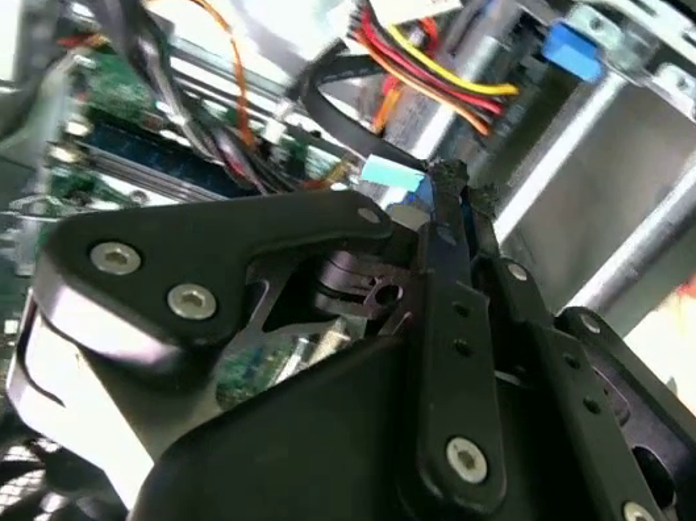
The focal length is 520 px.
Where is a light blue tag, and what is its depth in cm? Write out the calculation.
Location: (390, 173)
Opposite edges: (364, 166), (419, 185)
Size in the image = sqrt((419 - 364)^2 + (185 - 166)^2) = 58 px
Real size: about 1.7 cm
Distance from the camera = focal length * real size / size in the image = 520 * 1.7 / 58 = 15.2 cm
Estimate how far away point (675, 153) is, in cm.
20.1
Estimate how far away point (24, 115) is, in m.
0.282
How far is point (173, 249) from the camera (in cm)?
7.7
